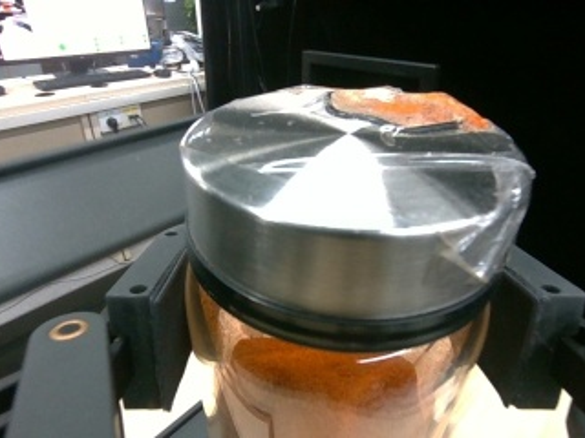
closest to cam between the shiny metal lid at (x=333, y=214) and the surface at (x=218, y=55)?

the shiny metal lid at (x=333, y=214)

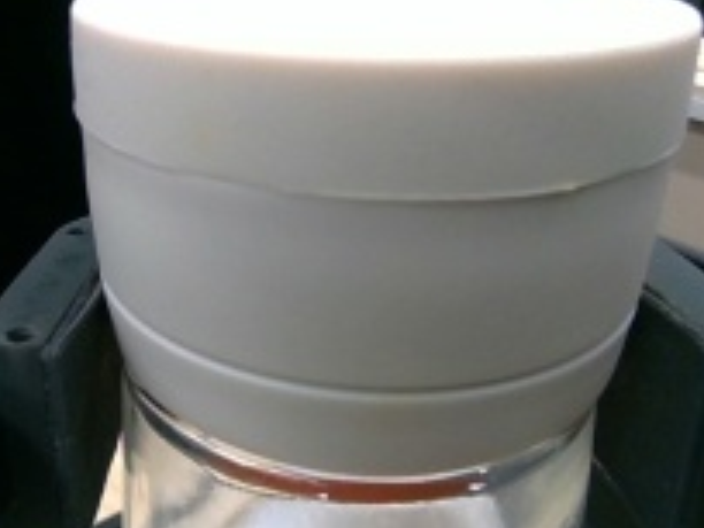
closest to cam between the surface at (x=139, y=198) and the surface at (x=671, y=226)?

the surface at (x=139, y=198)

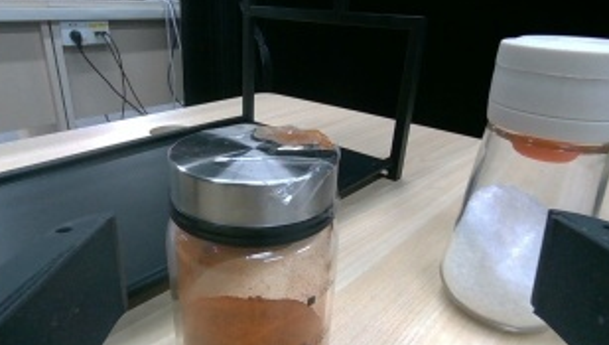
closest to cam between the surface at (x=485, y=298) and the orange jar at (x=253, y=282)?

the orange jar at (x=253, y=282)

